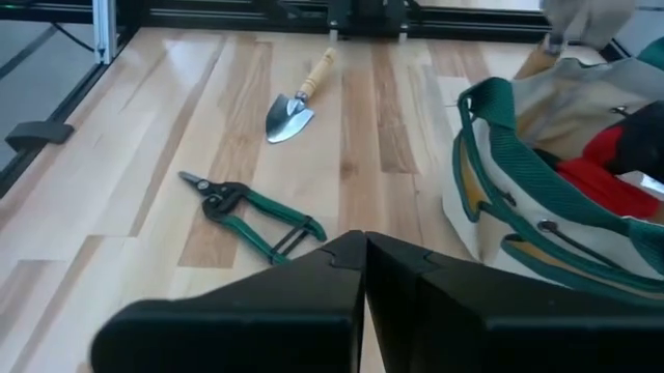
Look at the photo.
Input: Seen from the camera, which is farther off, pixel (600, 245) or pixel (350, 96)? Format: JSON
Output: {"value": "pixel (350, 96)"}
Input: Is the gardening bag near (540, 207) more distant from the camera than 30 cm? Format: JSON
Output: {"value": false}
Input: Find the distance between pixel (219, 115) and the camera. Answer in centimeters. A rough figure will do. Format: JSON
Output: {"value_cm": 40}
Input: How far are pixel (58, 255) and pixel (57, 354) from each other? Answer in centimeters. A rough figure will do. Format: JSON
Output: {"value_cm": 9}
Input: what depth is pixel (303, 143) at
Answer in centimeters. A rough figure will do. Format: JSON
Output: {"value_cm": 37}
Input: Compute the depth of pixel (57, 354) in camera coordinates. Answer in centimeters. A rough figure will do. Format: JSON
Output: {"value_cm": 23}
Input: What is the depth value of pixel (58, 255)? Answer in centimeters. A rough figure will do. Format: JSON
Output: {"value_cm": 28}
